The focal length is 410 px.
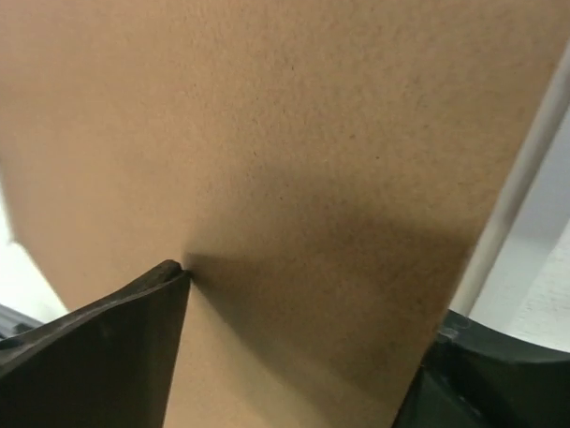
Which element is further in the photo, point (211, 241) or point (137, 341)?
point (211, 241)

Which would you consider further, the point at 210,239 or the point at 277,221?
the point at 210,239

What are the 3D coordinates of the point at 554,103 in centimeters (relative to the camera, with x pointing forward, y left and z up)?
(16.1, -10.6, 4.3)

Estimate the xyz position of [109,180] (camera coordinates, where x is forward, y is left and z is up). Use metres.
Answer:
(0.180, 0.079, 0.015)

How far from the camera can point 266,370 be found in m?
0.13

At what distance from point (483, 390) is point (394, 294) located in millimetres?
31

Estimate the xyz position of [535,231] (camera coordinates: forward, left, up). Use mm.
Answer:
(187, -114, -8)

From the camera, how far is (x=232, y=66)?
99 mm

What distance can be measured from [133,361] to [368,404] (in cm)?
5.7

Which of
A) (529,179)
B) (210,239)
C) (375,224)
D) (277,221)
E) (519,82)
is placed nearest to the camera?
(519,82)

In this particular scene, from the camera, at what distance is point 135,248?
17.6 cm

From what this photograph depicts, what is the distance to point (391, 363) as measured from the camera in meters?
0.09

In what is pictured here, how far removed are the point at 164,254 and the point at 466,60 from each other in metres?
0.13

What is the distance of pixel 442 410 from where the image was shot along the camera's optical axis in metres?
0.07

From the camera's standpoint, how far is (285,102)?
90 millimetres

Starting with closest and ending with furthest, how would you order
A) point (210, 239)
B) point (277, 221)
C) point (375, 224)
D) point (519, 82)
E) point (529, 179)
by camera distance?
point (519, 82) → point (375, 224) → point (277, 221) → point (210, 239) → point (529, 179)

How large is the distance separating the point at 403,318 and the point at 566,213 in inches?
5.34

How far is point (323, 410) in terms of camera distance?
0.371ft

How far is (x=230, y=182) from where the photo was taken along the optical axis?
11.3cm

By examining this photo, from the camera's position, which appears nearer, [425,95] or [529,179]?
[425,95]

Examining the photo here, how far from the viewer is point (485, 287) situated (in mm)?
198
